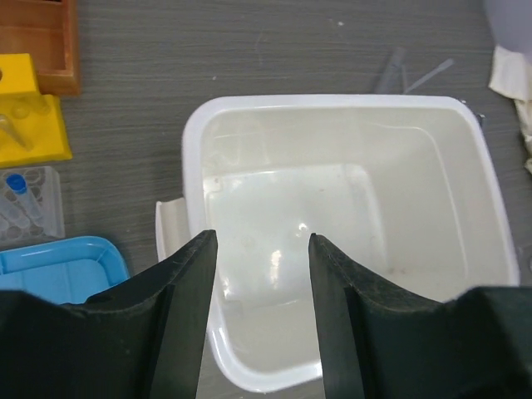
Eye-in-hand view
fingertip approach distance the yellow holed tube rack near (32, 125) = 0.214 meters
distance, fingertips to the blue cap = 0.269 meters
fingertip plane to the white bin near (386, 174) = 0.255 meters
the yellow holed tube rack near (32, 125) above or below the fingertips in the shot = above
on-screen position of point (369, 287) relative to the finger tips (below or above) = below
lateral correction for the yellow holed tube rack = left
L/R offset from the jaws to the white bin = right by 0.180 meters
